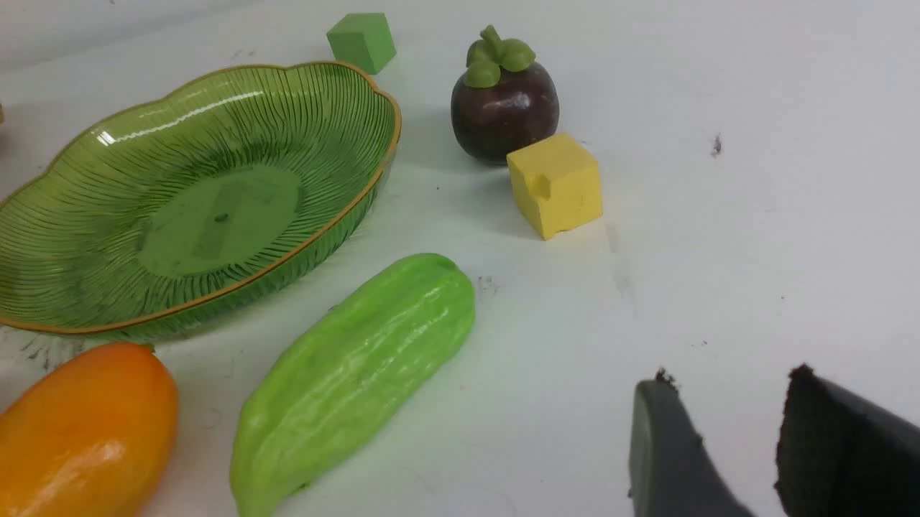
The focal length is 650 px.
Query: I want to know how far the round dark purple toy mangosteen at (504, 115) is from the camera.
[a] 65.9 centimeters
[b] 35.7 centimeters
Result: b
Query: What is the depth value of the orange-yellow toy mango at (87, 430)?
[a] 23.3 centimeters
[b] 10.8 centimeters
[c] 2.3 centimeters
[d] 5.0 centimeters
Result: a
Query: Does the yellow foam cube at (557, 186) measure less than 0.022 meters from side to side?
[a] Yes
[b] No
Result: b
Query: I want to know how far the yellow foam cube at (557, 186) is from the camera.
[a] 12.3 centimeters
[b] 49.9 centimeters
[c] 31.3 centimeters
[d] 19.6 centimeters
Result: c
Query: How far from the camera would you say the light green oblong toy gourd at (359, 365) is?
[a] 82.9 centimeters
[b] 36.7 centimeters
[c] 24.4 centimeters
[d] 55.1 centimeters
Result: c
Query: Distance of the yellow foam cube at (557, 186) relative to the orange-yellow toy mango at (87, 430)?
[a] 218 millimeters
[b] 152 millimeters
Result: a
